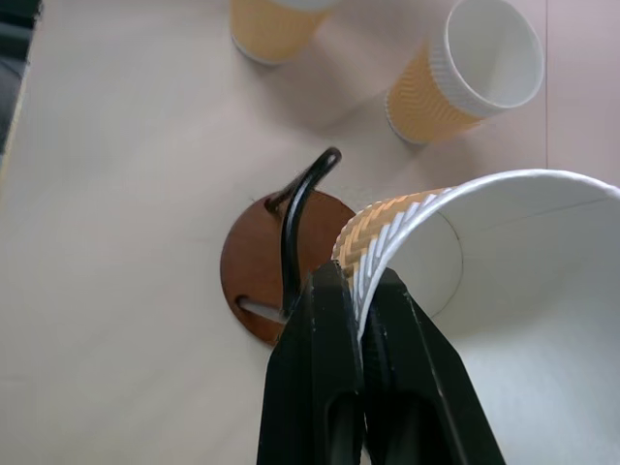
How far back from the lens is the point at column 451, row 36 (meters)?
0.249 m.

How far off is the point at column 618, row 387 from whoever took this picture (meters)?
0.099 m.

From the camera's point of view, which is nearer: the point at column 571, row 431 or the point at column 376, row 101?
The point at column 571, row 431.

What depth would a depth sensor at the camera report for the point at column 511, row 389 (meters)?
0.115 m.

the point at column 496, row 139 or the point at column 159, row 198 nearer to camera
The point at column 159, row 198.

